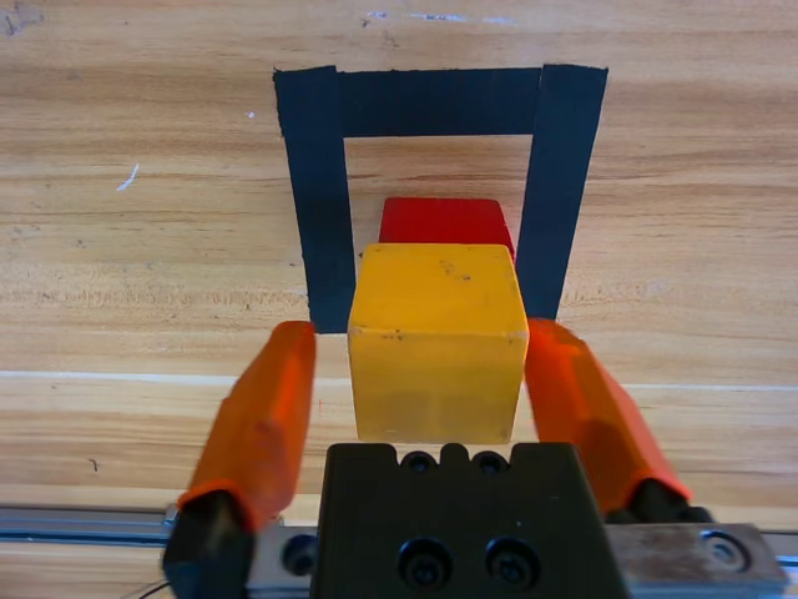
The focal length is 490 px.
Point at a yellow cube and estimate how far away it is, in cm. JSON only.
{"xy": [439, 333], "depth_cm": 11.5}
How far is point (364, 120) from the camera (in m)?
0.16
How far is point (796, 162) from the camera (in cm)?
16.0
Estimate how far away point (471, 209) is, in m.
0.17
